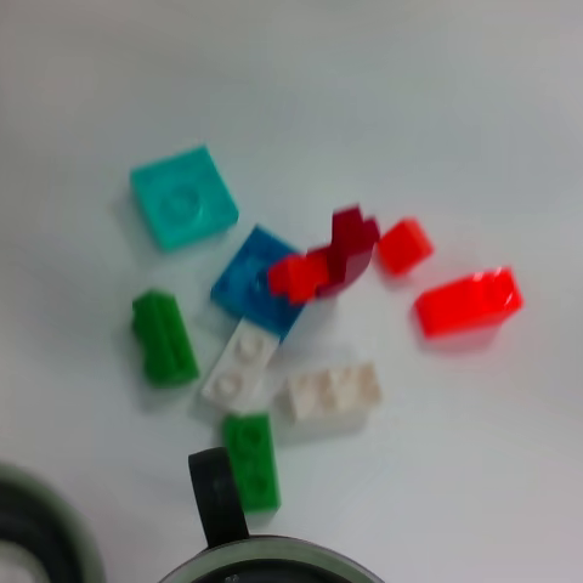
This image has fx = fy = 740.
> If pixels are streamed from the bottom row upward, does the teal block seen at (x=185, y=201) arrive before the white block seen at (x=233, y=379)?
1) no 2) yes
1) no
> Would a small pan to the left move the teal block seen at (x=185, y=201) closer to the edge of the picture?
1) no 2) yes
1) no
